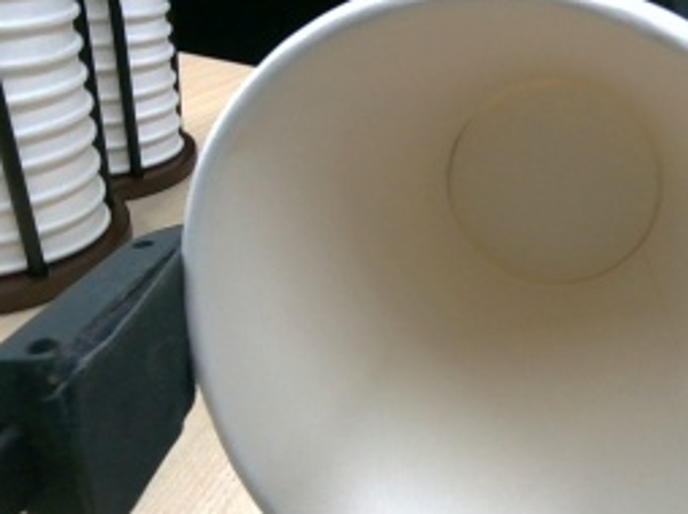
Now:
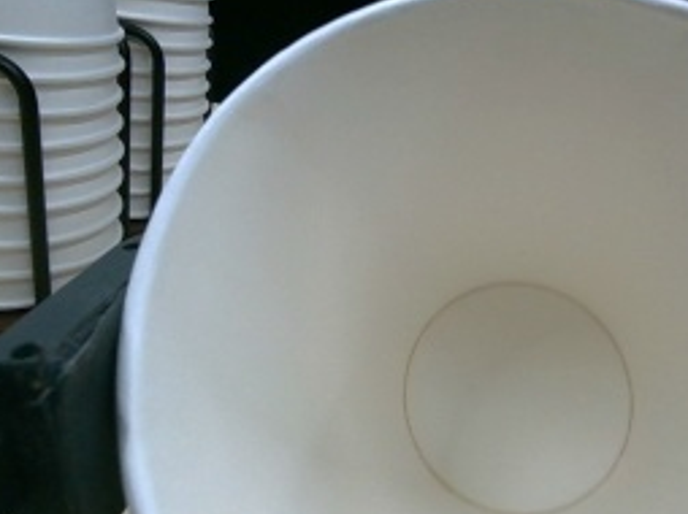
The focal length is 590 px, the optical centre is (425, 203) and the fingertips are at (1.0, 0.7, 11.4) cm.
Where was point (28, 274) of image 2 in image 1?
[15, 237]
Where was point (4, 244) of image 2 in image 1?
out of view
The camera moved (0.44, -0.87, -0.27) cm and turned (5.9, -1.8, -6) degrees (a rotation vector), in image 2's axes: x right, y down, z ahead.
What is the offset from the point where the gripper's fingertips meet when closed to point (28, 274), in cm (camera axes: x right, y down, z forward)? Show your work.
Same point in image 1: (15, 237)
Lens distortion: small
Without the rotation = (15, 237) rotated by (-5.9, 1.8, 6) degrees = (35, 255)
Shift in y = 255 - 274 = -19 px
Pixels from centre = 255 - 203 = 52 px
Depth = (focal length * move down - pixels from centre * move ahead) / shift = (590 * (-0.87) - 52 * (-0.27)) / (-19) = (-513.3 - (-14.04)) / (-19) = -499.26 / (-19) = 26.3 cm
Right of the camera: about -17.9 cm
Down from the camera: about 3.2 cm
Offset = (right, down, depth) - fingertips = (-17.9, 3.2, 26.3) - (1.0, 0.7, 11.4) = (-18.9, 2.5, 14.9) cm
Would closing now pinch that exact spot? no
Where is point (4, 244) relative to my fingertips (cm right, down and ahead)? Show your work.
Same point in image 1: out of view, so can't triangulate
Depth by eye: about 24.6 cm
Right of the camera: about -17.8 cm
Down from the camera: about 1.7 cm
Offset = (right, down, depth) - fingertips = (-17.8, 1.7, 24.6) - (1.0, 0.7, 11.4) = (-18.8, 1.0, 13.2) cm
Would closing now pinch that exact spot? no
